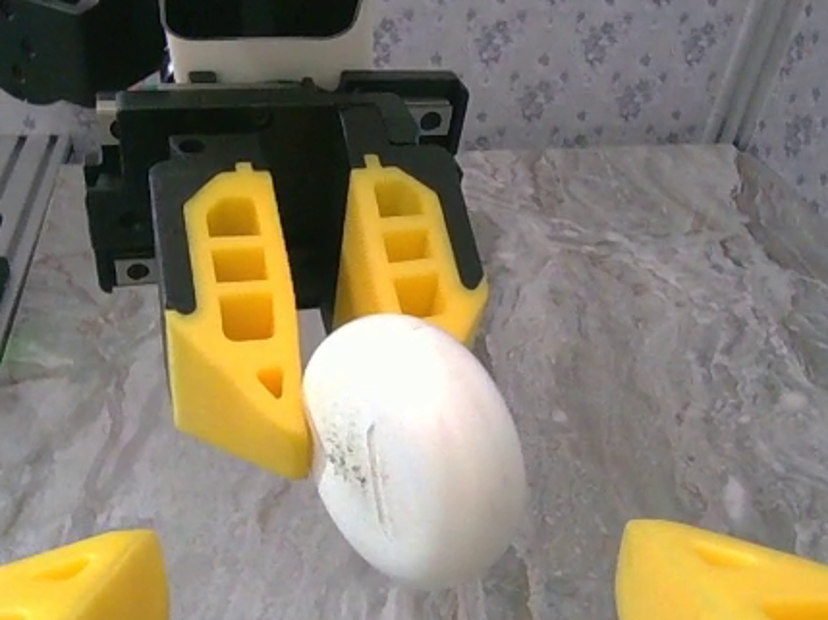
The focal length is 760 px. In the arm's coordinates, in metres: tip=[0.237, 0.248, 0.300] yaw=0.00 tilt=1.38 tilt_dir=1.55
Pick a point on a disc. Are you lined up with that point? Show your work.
Disc: pixel (421, 452)
Where the gripper would land if it went straight down: below the picture
Gap right in the picture ≈ 0.005 m
Gap up in the picture ≈ 0.023 m
Picture right, in the arm's axes = (cos(yaw), sin(yaw)) = (cos(0.00), sin(0.00)) = (1.000, 0.000)
Picture up, in the arm's axes = (-sin(yaw), cos(yaw)) = (0.000, 1.000)
Move = gap right * picture right + gap up * picture up = 0.005 * (1.000, 0.000) + 0.023 * (0.000, 1.000) = (0.005, 0.023) m
New position = tip + move = (0.237, 0.248) + (0.005, 0.023) = (0.242, 0.271) m
Length of the move = sqrt(0.005^2 + 0.023^2) = 0.024 m
Lined up (within 0.02 m)? 0.024 >= 0.02, so no
